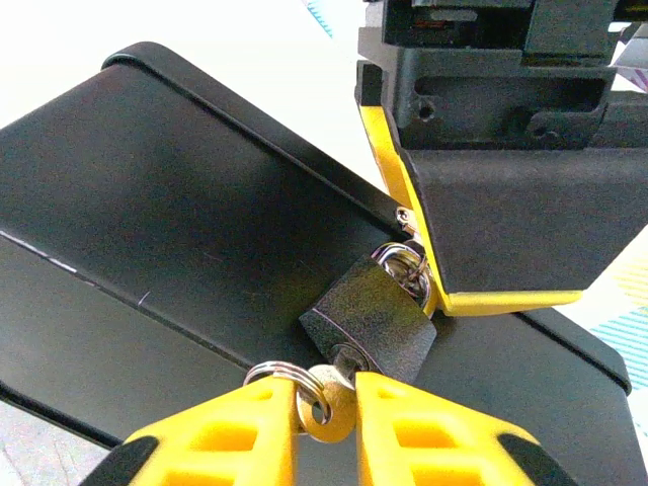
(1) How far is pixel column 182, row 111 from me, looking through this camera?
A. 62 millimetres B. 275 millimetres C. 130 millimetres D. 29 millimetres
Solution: C. 130 millimetres
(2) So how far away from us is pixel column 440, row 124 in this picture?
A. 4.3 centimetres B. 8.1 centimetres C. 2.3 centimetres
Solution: B. 8.1 centimetres
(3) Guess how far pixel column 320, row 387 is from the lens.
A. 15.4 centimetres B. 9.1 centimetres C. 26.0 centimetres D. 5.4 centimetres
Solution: B. 9.1 centimetres
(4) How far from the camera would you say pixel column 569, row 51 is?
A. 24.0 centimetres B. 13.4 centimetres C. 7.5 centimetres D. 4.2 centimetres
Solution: C. 7.5 centimetres
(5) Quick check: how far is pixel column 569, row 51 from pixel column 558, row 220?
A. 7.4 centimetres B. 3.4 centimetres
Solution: B. 3.4 centimetres
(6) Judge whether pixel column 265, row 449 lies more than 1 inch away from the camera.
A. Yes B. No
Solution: A. Yes
